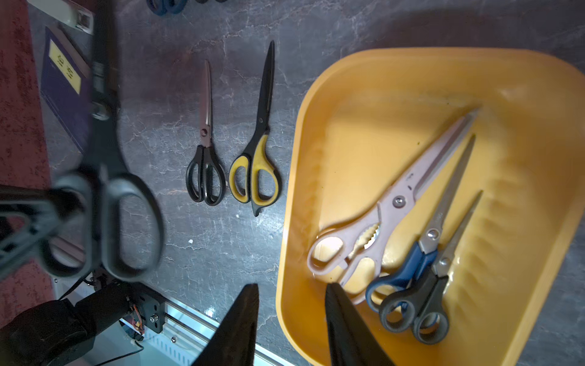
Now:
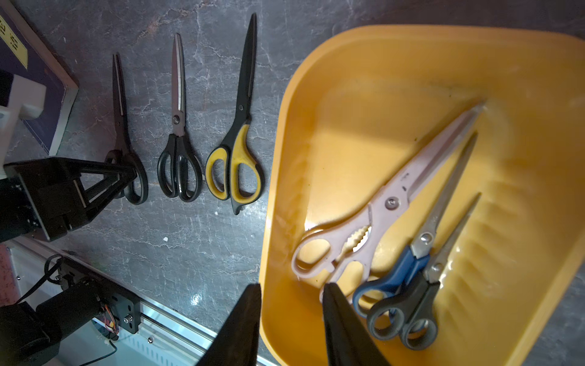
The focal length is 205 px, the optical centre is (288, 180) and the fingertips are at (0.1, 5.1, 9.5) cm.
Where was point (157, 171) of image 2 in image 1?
[186, 178]
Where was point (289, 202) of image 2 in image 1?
[303, 203]
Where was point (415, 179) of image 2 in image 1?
[420, 179]
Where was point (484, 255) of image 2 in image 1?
[489, 249]
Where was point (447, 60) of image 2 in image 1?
[438, 74]
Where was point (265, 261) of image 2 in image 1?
[283, 260]
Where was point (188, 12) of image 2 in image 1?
[216, 42]
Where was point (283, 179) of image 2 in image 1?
[299, 183]
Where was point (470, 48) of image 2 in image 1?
[462, 64]
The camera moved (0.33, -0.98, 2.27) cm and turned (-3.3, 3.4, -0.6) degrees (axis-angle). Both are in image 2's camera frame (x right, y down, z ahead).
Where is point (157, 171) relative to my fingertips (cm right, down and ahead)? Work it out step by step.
Match in image 1: (186, 178)
Lens distortion: small
With the camera's turn undone = (186, 178) rotated by (3.3, -3.4, 0.6) degrees = (170, 165)
Disparity in x = 170 − 157 = 13 px
Pixels from centre = 170 − 288 = -118 px
Depth = (focal length × move right − pixels from centre × move ahead) ÷ disparity = (205 × 0.33 − (-118) × 2.27) ÷ 13 = (67.65 − (-267.86)) ÷ 13 = 335.51 ÷ 13 = 25.8 cm
Right of the camera = (x − centre x) × depth ÷ focal length = (157 − 288) × 25.8 ÷ 205 = -16.5 cm
Down from the camera = (y − centre y) × depth ÷ focal length = (171 − 180) × 25.8 ÷ 205 = -1.1 cm
Offset = (right, down, depth) − fingertips = (-16.5, -1.1, 25.8) − (0.1, 5.1, 9.5) = (-16.6, -6.2, 16.3) cm
Between the fingers? no
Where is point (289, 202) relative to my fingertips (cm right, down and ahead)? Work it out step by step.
Match in image 1: (303, 203)
Lens distortion: small, but non-square pixels can throw off triangulation
Depth ≈ 17.3 cm
Right of the camera ≈ 0.0 cm
Down from the camera ≈ 1.7 cm
Offset = (right, down, depth) − fingertips = (0.0, 1.7, 17.3) − (0.1, 5.1, 9.5) = (-0.1, -3.4, 7.8) cm
Between the fingers? no
